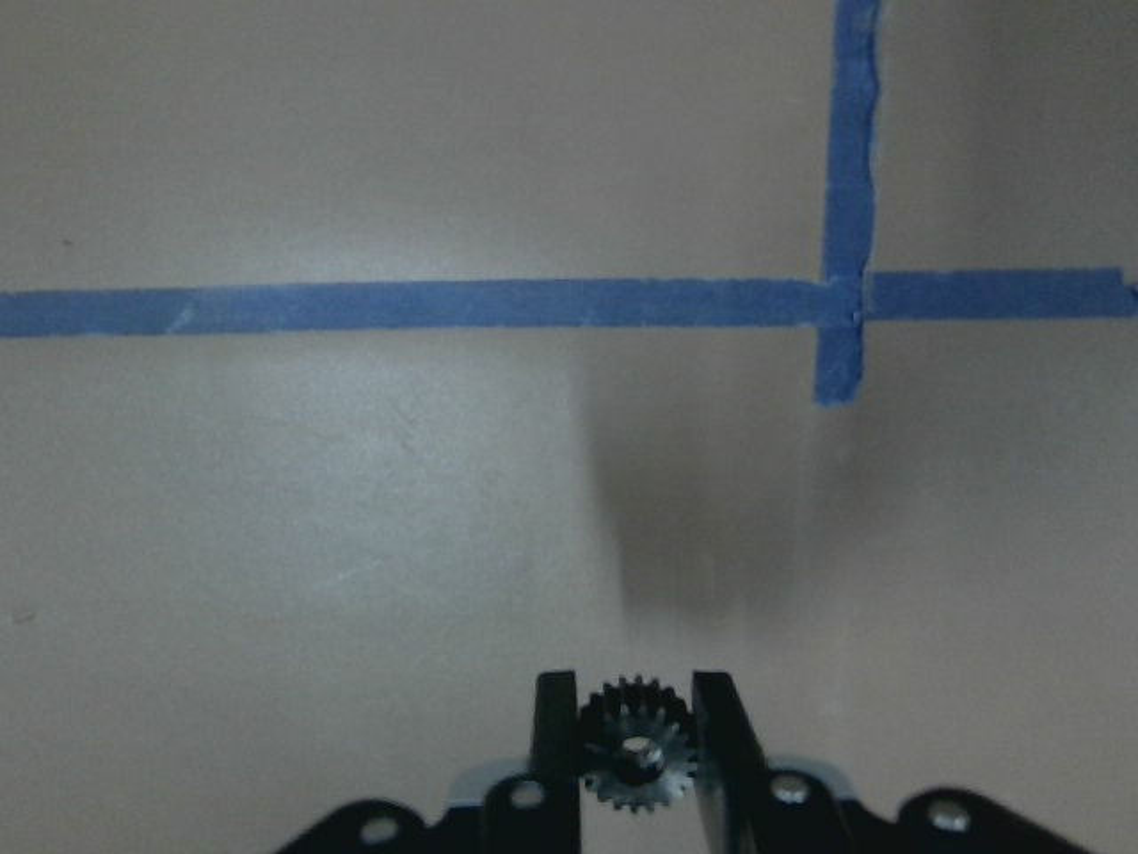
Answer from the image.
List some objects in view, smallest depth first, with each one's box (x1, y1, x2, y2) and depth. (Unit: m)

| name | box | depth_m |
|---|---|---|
| blue tape | [814, 0, 880, 406] | 0.163 |
| blue tape | [866, 269, 1138, 320] | 0.166 |
| blue tape | [0, 279, 837, 336] | 0.172 |

